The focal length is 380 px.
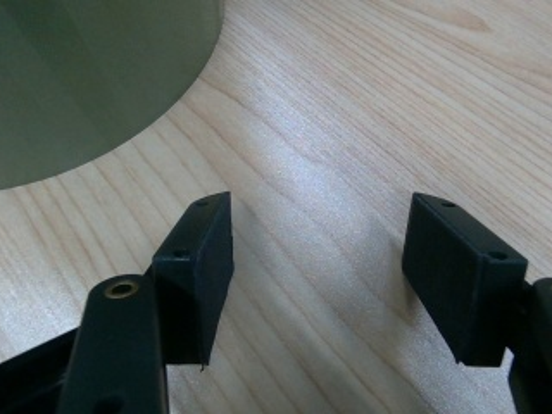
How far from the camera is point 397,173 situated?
0.121 meters

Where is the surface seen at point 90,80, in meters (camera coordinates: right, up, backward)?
(-0.052, 0.036, -0.106)

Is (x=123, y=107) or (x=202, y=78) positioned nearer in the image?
(x=123, y=107)

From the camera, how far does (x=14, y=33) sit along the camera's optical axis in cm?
8.5

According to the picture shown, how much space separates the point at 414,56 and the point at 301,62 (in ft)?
0.144

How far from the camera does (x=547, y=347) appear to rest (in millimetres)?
55

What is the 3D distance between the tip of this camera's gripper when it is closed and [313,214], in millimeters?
5

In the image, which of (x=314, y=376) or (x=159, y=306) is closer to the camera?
(x=159, y=306)

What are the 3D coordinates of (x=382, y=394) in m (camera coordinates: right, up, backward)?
(0.027, -0.047, -0.094)

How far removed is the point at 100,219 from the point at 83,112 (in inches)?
1.28

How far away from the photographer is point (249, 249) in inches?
4.38

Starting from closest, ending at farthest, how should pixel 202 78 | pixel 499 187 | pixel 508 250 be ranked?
pixel 508 250 < pixel 499 187 < pixel 202 78

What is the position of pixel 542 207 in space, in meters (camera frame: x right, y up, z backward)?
(0.083, 0.000, -0.114)

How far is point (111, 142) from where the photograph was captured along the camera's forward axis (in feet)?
0.411

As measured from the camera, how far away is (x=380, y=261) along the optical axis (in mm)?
109

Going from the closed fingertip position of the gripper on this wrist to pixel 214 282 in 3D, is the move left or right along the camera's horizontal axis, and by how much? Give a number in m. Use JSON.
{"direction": "left", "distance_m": 0.023}

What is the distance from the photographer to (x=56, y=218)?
0.118 meters

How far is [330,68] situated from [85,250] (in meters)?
0.105

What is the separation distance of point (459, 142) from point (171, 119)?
0.100 meters

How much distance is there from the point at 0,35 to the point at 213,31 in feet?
0.247

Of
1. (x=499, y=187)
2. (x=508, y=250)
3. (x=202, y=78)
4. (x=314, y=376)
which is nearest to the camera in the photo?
(x=508, y=250)

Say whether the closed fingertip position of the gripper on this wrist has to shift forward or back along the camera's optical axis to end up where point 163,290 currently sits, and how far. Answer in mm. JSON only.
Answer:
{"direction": "back", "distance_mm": 45}

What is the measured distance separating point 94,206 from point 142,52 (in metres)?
0.050

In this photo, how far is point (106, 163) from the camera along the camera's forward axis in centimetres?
12.6

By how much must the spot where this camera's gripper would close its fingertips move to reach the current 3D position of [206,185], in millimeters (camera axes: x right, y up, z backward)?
(-33, 13, -9)

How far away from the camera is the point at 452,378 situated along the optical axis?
3.73 inches

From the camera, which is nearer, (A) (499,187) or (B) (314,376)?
(B) (314,376)
